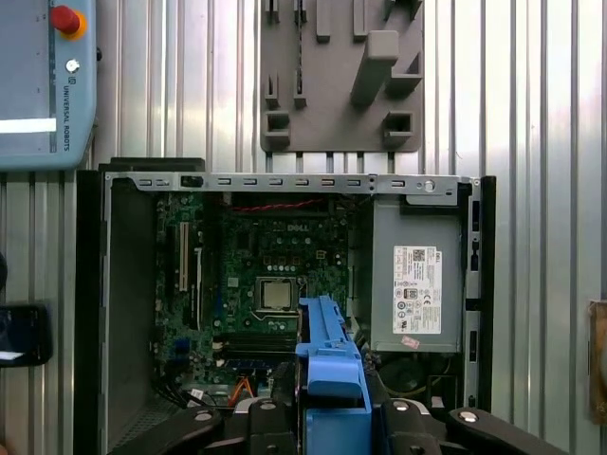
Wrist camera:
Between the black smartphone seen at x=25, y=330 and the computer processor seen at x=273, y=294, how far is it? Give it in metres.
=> 0.329 metres.
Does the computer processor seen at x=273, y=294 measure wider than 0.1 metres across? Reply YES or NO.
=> NO.
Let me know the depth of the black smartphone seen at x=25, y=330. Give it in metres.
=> 0.482 metres.
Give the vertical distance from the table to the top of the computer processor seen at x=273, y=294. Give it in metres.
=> 0.022 metres.
